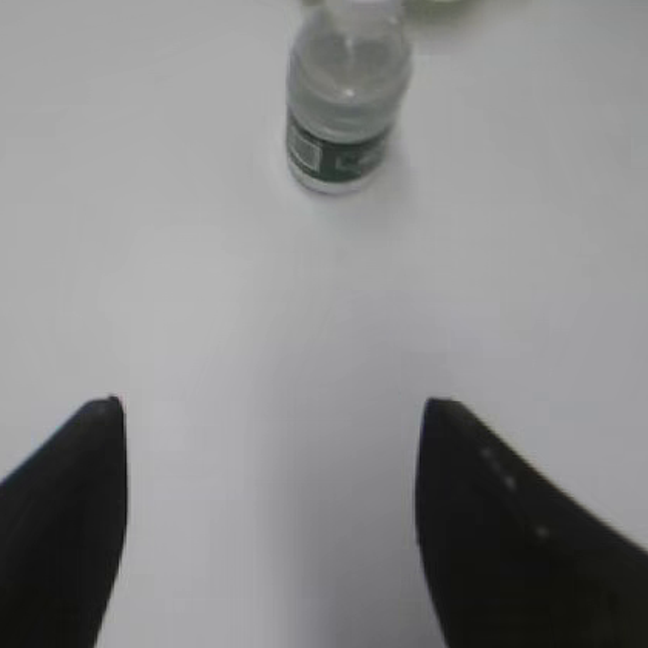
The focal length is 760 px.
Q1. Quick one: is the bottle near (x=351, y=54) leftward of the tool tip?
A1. No.

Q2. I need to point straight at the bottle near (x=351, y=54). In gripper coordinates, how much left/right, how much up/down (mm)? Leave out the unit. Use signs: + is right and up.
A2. [38, 37]

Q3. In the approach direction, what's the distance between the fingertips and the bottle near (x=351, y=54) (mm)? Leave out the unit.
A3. 239

